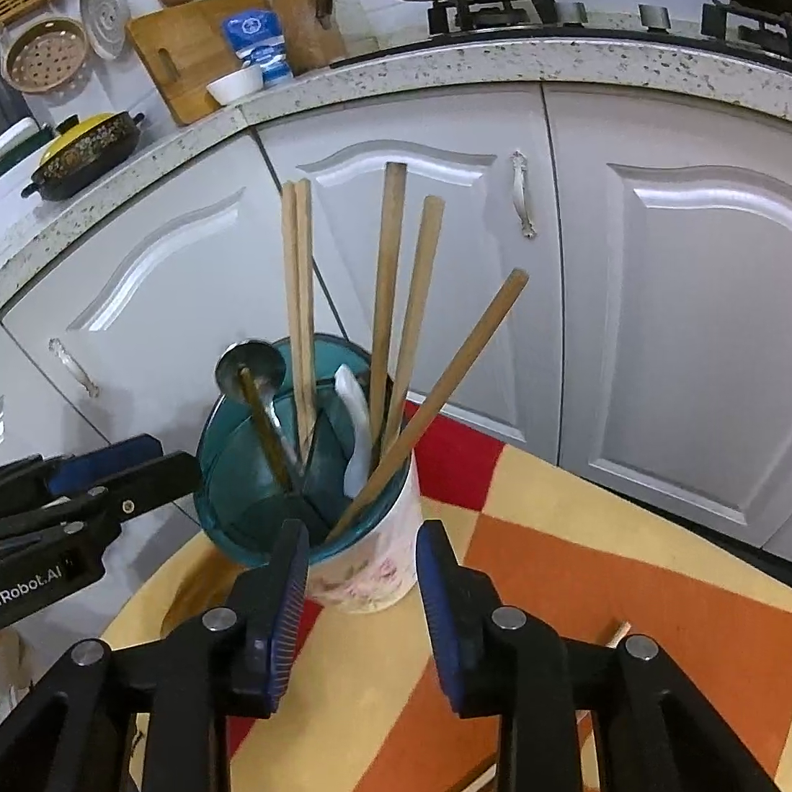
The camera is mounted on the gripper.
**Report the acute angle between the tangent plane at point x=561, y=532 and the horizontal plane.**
0°

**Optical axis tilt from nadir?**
47°

